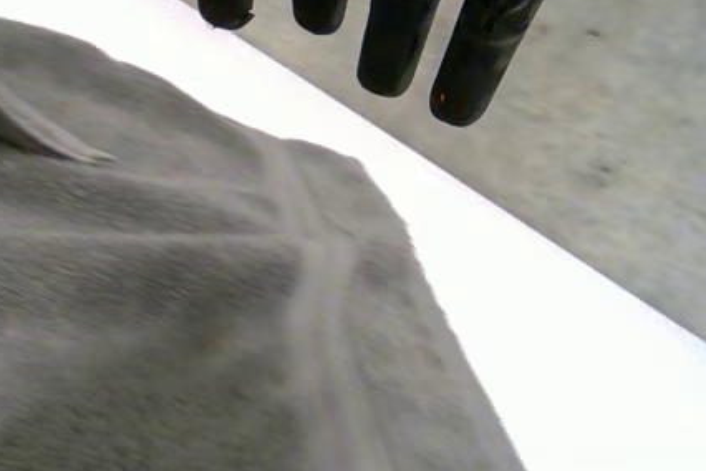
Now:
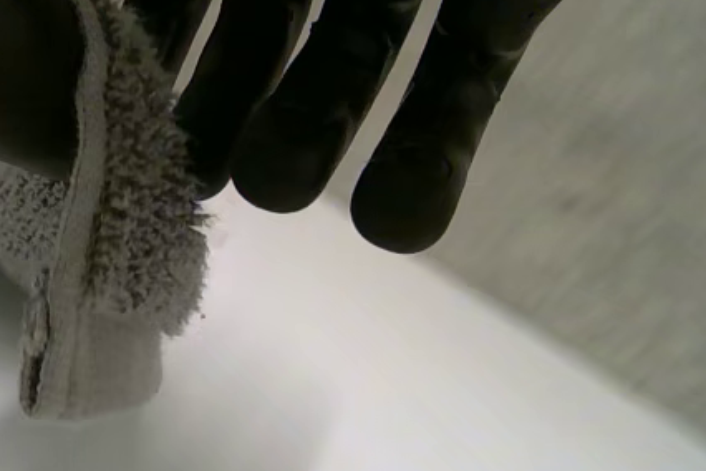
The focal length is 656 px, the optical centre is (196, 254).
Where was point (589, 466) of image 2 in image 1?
out of view
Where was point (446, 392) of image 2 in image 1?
out of view
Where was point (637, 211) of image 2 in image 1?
out of view
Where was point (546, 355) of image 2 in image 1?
out of view
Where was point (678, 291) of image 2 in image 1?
out of view
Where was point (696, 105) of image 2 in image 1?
out of view
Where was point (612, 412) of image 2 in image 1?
out of view
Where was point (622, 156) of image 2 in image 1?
out of view
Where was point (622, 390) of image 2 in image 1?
out of view
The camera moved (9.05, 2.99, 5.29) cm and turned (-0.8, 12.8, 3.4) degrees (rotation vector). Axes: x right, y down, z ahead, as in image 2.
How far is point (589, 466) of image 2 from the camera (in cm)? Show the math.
Match in image 1: out of view, so can't triangulate
Estimated depth ~ 39.8 cm
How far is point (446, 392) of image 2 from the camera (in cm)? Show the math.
Match in image 1: out of view, so can't triangulate
Estimated depth ~ 39.1 cm
